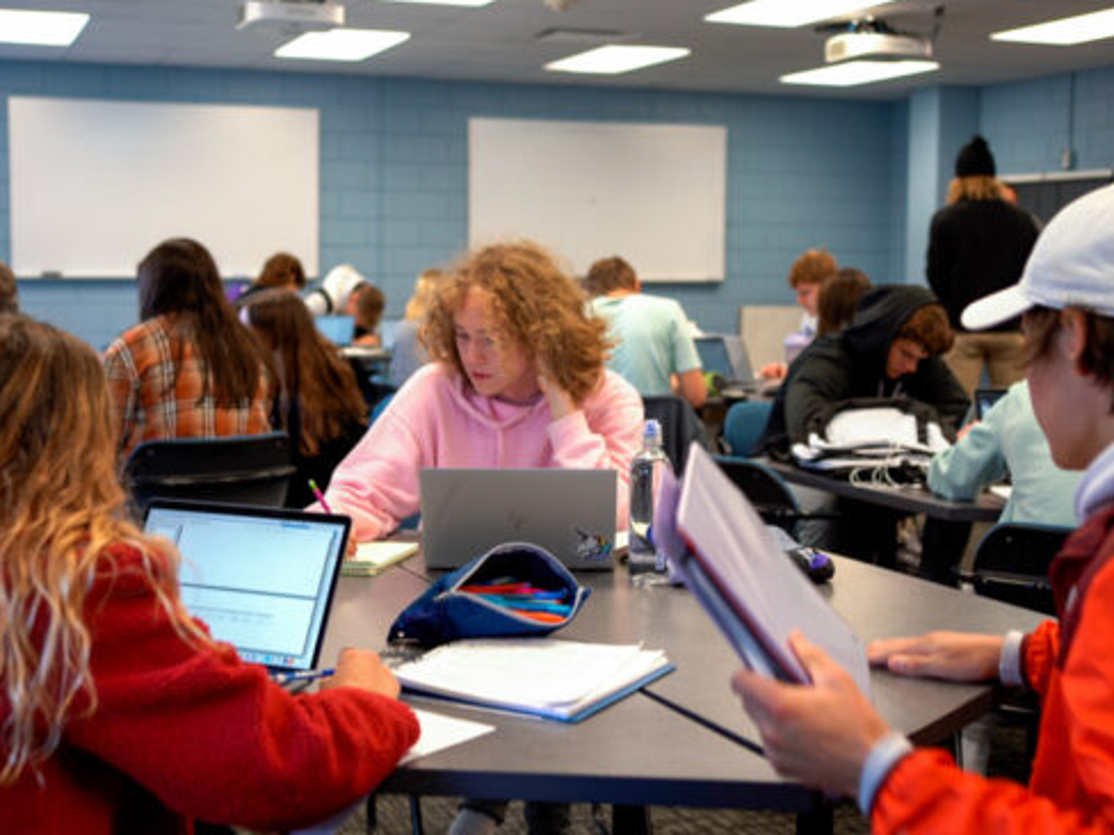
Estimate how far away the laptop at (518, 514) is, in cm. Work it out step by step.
Opposite edges: (420, 521), (618, 523)
Actual size ≈ 32.1 cm
Size in pixels = √((618 − 420)² + (523 − 521)²) = 198 px
Focal length ≈ 1370 px
Depth = focal length × actual size ÷ size in pixels = 1370 × 32.1 ÷ 198 = 222.1 cm
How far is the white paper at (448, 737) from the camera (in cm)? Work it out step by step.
Opposite edges: (401, 761), (494, 727)
Actual size ≈ 10.6 cm
Size in pixels = √((494 − 401)² + (761 − 727)²) = 99 px
Depth = focal length × actual size ÷ size in pixels = 1370 × 10.6 ÷ 99 = 146.7 cm
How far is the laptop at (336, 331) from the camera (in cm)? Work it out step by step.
Opposite edges: (315, 324), (354, 324)
Actual size ≈ 23.1 cm
Size in pixels = 354 − 315 = 39 px
Depth = focal length × actual size ÷ size in pixels = 1370 × 23.1 ÷ 39 = 811.5 cm
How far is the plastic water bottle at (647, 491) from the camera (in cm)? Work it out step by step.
Opposite edges: (649, 419), (648, 584)
Actual size ≈ 29.6 cm
Size in pixels = √((649 − 648)² + (584 − 419)²) = 165 px
Depth = focal length × actual size ÷ size in pixels = 1370 × 29.6 ÷ 165 = 245.8 cm
